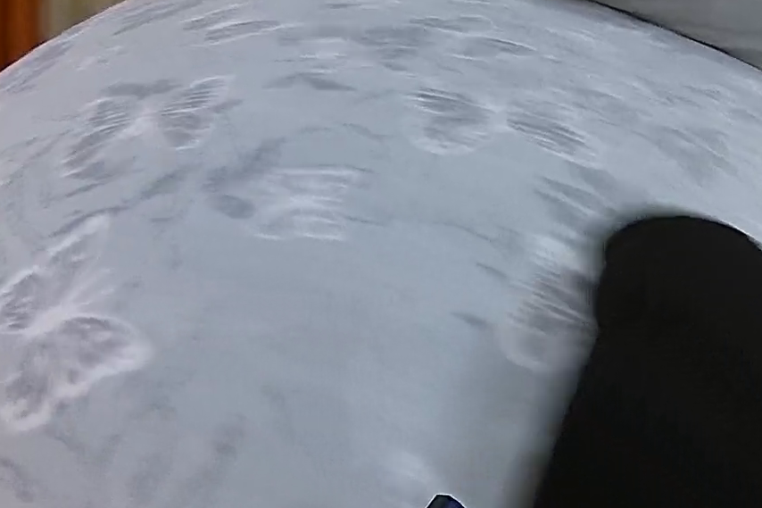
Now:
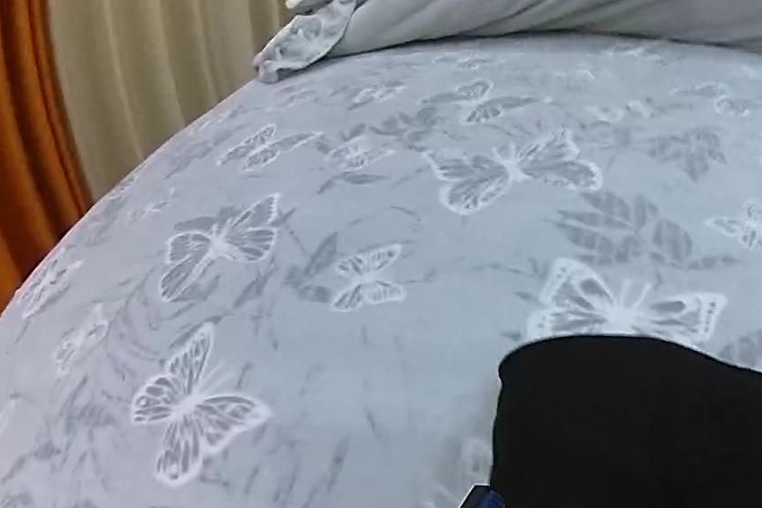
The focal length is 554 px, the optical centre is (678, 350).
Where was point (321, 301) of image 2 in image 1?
[243, 219]
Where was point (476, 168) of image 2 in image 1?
[458, 105]
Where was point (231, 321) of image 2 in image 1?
[130, 218]
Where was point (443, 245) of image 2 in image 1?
[405, 184]
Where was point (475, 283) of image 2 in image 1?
[436, 241]
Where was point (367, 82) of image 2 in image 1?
out of view
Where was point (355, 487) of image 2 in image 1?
[244, 494]
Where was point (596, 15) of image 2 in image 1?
out of view
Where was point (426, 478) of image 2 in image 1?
[342, 501]
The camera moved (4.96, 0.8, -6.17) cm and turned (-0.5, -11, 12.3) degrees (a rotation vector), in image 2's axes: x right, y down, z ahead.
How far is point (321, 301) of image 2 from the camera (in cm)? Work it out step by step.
Match in image 1: (243, 219)
Lens distortion: too large to triangulate
Depth ≈ 29.9 cm
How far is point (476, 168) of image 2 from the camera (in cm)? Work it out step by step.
Match in image 1: (458, 105)
Lens distortion: too large to triangulate
Depth ≈ 44.0 cm
